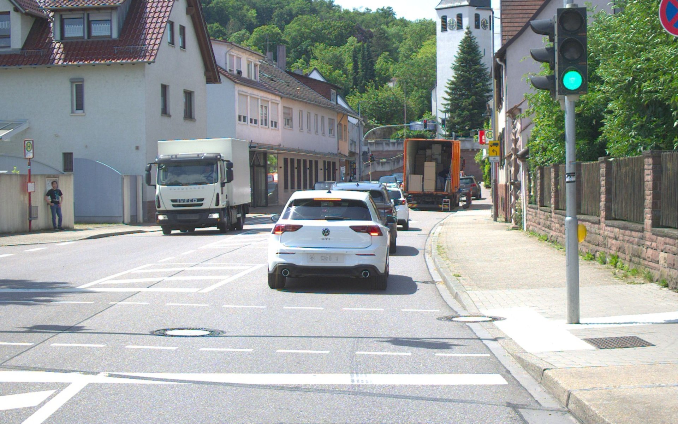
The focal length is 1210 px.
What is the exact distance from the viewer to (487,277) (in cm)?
1907

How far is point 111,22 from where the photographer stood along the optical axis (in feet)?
184

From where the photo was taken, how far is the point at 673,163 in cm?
1679

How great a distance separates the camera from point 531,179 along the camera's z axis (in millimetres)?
38841

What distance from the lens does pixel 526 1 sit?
6784 centimetres

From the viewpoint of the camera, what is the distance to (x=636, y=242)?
18716 mm

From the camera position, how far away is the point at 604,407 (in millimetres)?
7771

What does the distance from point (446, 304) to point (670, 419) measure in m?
8.21

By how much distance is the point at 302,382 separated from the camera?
9.34m

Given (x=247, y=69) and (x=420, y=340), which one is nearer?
(x=420, y=340)

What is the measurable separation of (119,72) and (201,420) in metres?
45.1

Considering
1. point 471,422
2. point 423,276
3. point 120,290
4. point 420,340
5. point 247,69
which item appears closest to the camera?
point 471,422

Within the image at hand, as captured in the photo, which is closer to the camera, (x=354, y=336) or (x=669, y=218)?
(x=354, y=336)

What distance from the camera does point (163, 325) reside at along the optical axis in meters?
12.8

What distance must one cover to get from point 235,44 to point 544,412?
196 ft

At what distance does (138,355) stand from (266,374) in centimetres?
152

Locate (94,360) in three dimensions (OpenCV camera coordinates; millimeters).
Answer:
(-2051, 1287, 10251)

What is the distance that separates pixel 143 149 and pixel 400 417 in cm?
4452

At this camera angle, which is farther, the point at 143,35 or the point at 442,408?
the point at 143,35

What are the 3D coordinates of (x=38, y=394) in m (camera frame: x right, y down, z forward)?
(-2.18, 1.35, 8.82)

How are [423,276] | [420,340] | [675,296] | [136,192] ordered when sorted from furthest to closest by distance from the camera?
1. [136,192]
2. [423,276]
3. [675,296]
4. [420,340]

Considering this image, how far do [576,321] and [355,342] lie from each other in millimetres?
2679

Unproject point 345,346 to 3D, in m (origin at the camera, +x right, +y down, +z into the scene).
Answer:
(0.08, 1.30, 11.40)
